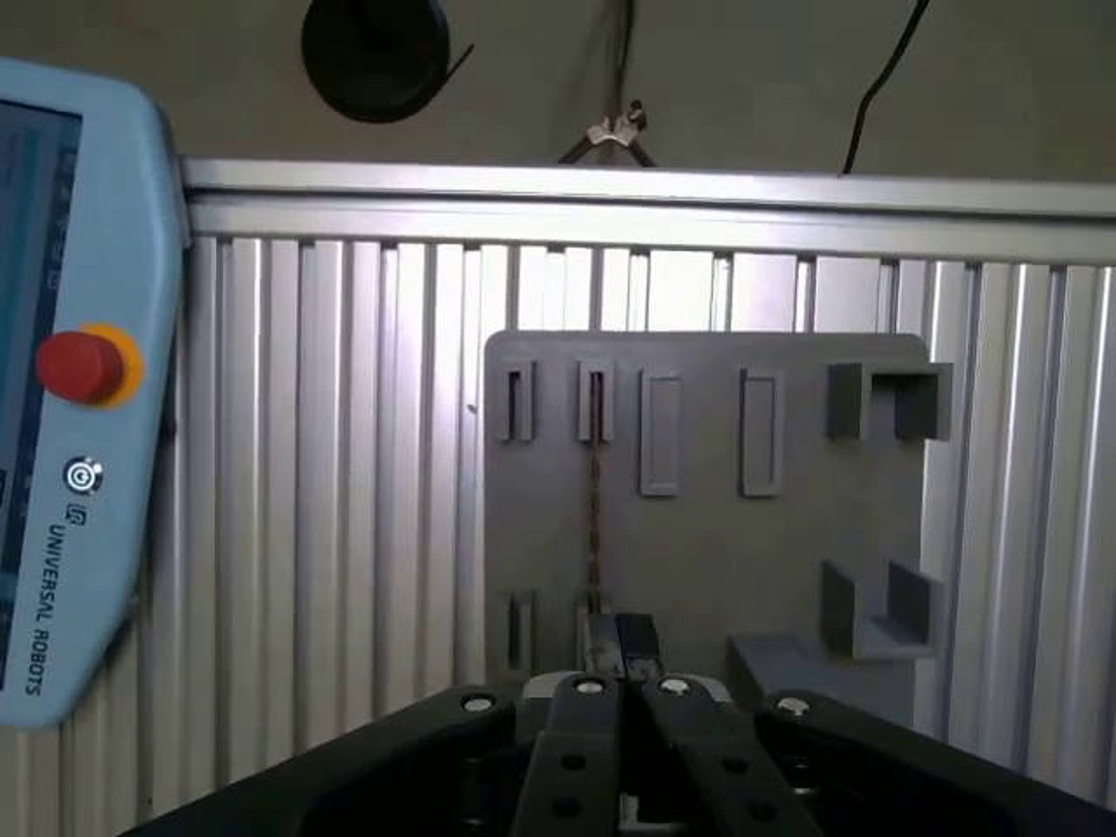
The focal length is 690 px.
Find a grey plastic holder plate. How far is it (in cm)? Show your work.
Position in the image: (757, 462)
Edge pixels: (485, 506), (919, 506)
Span in the image = 919 - 485 = 434 px
True span ≈ 20.6 cm
Distance from the camera = focal length * true span / span in the image = 690 * 20.6 / 434 = 32.8 cm
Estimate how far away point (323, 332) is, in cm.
33.1
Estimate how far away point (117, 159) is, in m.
0.294
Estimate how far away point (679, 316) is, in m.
0.327
